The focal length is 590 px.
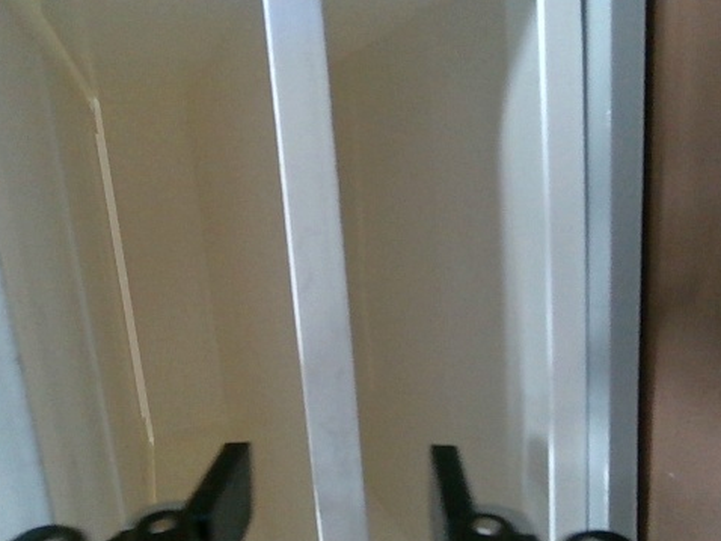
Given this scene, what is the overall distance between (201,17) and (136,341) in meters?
0.271

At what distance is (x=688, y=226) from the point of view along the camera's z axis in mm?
142

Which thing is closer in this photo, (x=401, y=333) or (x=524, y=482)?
(x=524, y=482)

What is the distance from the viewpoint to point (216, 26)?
0.196m

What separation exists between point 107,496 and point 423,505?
13.4 centimetres

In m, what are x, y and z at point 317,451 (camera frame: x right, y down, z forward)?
(-0.010, 0.042, 0.136)

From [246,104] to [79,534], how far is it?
0.371ft

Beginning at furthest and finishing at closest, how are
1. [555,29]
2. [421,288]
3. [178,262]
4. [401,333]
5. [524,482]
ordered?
[178,262] > [401,333] > [421,288] > [524,482] > [555,29]

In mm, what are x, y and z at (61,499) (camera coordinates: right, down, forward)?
(-66, 51, 130)

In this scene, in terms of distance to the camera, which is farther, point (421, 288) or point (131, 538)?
point (421, 288)

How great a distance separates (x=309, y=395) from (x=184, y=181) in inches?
11.02

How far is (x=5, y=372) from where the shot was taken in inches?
4.43

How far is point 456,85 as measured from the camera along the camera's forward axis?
184 millimetres

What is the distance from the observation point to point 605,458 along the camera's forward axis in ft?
0.519

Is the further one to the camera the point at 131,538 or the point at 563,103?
the point at 563,103

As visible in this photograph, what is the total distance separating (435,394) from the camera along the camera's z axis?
0.234 metres

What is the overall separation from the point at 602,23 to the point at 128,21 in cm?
14.6

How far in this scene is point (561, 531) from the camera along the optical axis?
16.4 cm

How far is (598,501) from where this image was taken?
0.529 ft

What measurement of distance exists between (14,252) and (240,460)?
0.074 m

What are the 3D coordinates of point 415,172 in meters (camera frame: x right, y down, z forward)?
(0.021, -0.037, 0.224)

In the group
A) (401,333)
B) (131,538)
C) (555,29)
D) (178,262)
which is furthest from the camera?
(178,262)

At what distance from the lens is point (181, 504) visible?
5.12 inches
